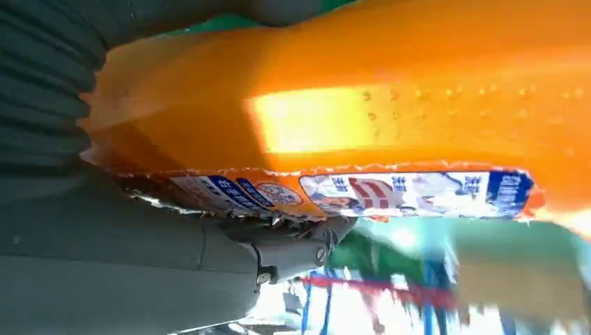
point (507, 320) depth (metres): 0.59
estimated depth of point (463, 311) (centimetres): 64
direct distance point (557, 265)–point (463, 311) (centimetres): 20
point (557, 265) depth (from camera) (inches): 22
